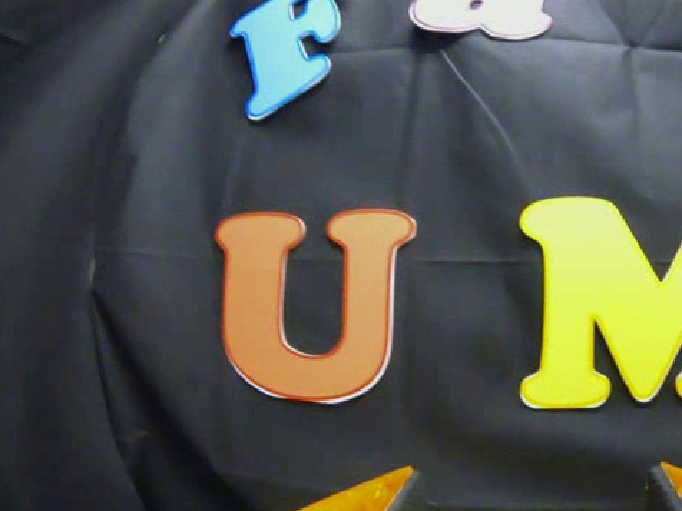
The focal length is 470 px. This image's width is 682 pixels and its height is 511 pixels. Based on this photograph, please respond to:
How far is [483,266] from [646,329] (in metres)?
0.221

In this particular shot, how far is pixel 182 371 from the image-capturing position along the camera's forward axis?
71.5 cm

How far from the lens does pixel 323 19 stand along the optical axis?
2.344ft

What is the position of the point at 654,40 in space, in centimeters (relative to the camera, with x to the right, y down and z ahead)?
(39.6, -37.2, 47.7)

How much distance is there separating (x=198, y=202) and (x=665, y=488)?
773 millimetres

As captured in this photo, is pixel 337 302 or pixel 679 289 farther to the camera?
pixel 337 302

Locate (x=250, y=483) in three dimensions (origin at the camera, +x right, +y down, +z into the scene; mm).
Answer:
(-180, 379, 637)

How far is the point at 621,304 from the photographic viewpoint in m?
0.455

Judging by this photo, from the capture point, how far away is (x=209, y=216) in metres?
0.743

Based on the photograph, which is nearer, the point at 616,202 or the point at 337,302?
the point at 616,202

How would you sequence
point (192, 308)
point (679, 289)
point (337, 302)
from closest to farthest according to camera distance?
point (679, 289), point (337, 302), point (192, 308)

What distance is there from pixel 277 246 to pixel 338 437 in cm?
31.1

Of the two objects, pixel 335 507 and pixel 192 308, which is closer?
pixel 335 507

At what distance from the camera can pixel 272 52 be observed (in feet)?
2.443

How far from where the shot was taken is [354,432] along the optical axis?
578 millimetres

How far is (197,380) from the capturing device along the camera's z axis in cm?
70.4

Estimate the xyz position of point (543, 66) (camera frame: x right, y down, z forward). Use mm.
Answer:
(246, -301, 534)

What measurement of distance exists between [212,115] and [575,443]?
2.658ft

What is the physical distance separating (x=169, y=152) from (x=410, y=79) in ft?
1.456

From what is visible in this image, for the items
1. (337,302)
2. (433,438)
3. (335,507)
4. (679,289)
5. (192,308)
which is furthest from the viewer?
(192,308)

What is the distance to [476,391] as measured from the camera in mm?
517

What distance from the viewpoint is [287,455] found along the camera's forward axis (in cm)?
61.4

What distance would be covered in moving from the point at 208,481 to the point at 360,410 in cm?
35.7
